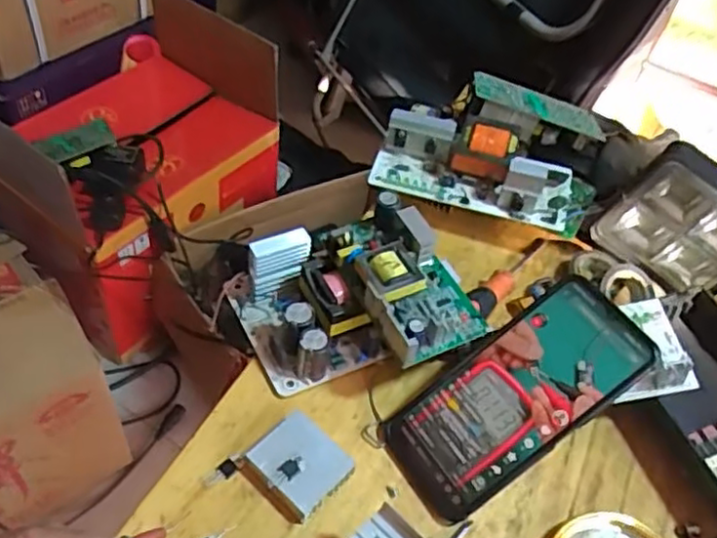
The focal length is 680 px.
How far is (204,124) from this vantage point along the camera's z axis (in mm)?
1077

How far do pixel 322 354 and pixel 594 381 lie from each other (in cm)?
17.7

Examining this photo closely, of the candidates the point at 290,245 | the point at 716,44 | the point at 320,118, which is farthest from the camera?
the point at 320,118

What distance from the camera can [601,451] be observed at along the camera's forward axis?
469mm

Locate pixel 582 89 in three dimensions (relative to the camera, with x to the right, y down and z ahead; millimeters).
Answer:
(277, -222, 855)

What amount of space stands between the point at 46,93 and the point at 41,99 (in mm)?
15

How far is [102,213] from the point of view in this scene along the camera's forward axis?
87.9cm

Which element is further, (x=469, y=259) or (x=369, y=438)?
(x=469, y=259)

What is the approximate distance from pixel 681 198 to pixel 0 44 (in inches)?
35.41

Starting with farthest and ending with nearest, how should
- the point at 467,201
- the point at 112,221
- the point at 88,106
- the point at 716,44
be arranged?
the point at 716,44
the point at 88,106
the point at 112,221
the point at 467,201

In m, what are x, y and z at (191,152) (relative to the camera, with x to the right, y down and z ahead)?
(-0.264, -0.184, 1.059)

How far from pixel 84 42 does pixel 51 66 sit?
7.1cm

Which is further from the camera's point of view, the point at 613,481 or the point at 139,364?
the point at 139,364

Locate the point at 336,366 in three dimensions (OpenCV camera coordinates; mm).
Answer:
(-16, 70, 482)

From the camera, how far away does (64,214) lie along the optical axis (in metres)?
0.858

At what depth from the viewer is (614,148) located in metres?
0.655

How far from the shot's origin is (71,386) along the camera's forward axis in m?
0.745

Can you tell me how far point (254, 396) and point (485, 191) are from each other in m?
0.257

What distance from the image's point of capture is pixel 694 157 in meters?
0.504

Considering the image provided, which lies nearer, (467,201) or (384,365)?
(384,365)

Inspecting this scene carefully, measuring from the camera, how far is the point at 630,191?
54.1 centimetres

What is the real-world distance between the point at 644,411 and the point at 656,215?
0.534ft

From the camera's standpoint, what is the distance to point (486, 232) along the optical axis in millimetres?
598
